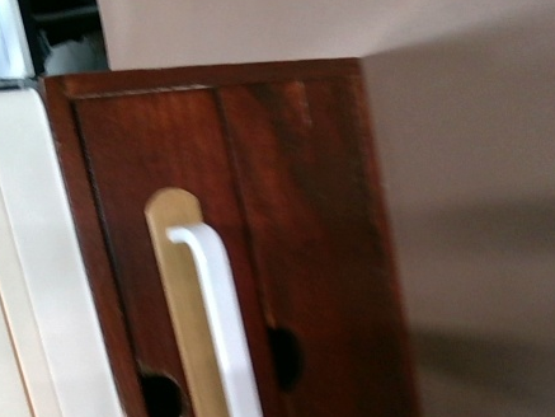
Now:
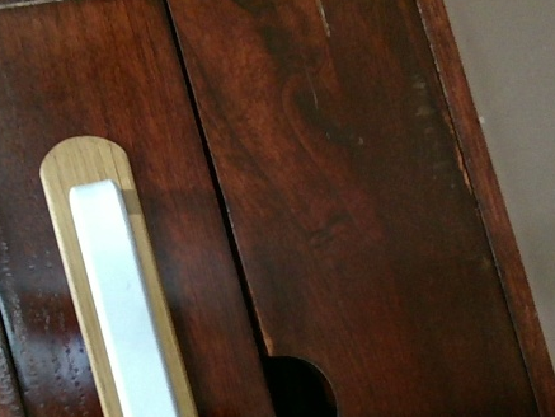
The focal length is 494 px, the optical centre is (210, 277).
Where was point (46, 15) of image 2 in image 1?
[147, 102]
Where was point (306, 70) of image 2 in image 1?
[296, 149]
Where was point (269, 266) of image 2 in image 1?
[273, 273]
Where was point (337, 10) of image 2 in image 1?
[313, 111]
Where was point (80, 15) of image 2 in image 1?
[168, 103]
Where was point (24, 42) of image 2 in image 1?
[135, 120]
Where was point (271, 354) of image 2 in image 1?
[273, 327]
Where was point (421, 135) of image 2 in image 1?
[353, 193]
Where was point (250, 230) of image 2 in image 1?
[263, 251]
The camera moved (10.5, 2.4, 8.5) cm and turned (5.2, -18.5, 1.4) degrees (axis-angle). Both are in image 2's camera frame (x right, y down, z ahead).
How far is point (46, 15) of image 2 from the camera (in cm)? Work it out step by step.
Same point in image 1: (147, 102)
Lens distortion: small
Corrected for the turn = (147, 102) rotated by (-5.2, 18.5, -1.4) degrees = (304, 149)
Disparity in x = 304 − 46 = 258 px
Pixels from centre = 304 − 210 = 94 px
Depth = (focal length × move right − pixels from centre × move ahead) / disparity = (494 × 10.5 − 94 × 8.5) / 258 = (5187 − 799) / 258 = 4388 / 258 = 17.0 cm
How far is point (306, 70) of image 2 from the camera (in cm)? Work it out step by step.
Same point in image 1: (296, 149)
Lens distortion: small
Corrected for the turn = (296, 149) rotated by (-5.2, 18.5, -1.4) degrees = (470, 180)
Disparity in x = 470 − 306 = 164 px
Pixels from centre = 470 − 210 = 260 px
Depth = (focal length × move right − pixels from centre × move ahead) / disparity = (494 × 10.5 − 260 × 8.5) / 164 = (5187 − 2210) / 164 = 2977 / 164 = 18.2 cm
